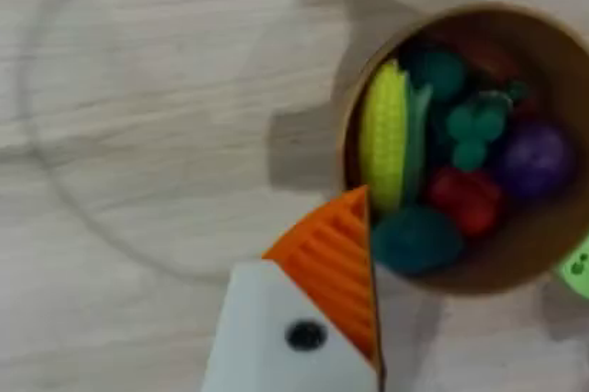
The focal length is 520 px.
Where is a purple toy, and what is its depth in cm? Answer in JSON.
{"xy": [535, 155], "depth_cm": 26.0}
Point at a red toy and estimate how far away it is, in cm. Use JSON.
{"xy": [463, 195], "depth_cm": 28.6}
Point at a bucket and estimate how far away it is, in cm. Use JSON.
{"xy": [583, 90], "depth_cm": 26.6}
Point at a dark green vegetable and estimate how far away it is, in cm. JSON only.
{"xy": [416, 238], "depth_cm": 27.5}
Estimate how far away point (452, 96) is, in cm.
27.1
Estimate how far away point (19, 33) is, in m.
0.30
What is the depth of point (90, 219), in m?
0.33
